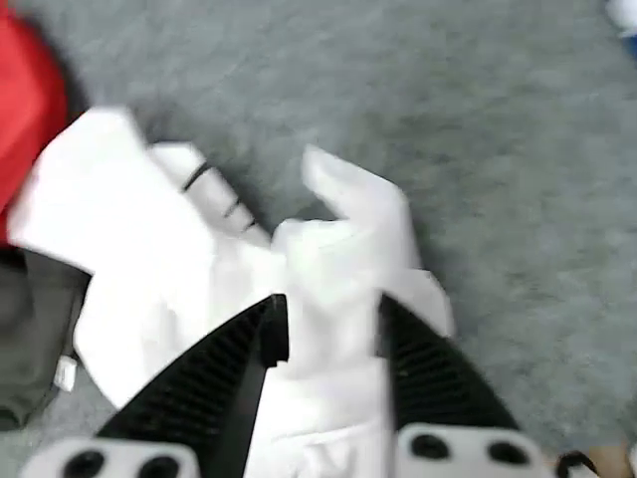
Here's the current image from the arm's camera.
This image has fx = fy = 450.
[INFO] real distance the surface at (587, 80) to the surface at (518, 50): 1.7 in
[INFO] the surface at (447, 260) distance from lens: 9.9 in
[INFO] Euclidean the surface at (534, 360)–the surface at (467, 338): 1.6 in
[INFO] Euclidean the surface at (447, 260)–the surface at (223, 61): 6.6 in
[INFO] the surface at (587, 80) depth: 10.0 in
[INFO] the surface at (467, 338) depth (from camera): 9.9 in
